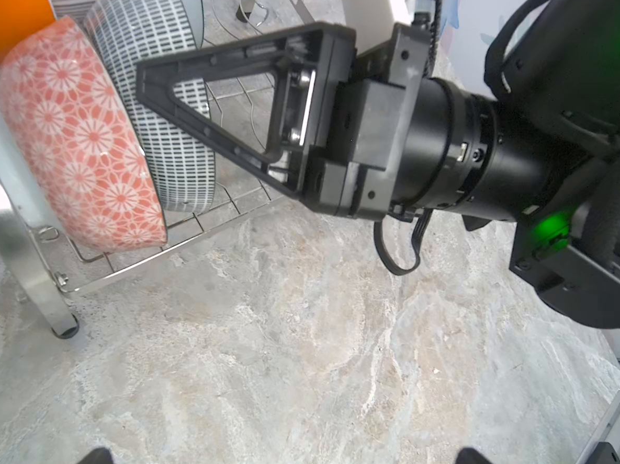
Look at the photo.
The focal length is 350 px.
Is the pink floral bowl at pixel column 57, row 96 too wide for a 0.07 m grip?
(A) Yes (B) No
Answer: (B)
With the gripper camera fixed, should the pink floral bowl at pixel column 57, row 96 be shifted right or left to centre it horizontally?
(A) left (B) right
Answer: (B)
